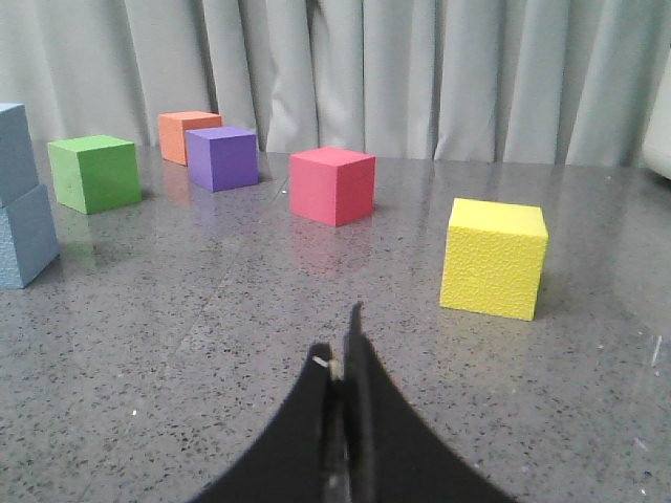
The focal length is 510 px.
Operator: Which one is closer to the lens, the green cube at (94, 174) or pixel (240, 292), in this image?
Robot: pixel (240, 292)
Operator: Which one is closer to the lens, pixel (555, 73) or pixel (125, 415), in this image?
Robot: pixel (125, 415)
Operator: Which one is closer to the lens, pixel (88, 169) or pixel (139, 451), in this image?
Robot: pixel (139, 451)
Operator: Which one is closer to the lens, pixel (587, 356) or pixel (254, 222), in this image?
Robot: pixel (587, 356)
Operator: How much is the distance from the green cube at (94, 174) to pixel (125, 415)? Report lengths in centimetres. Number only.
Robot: 32.0
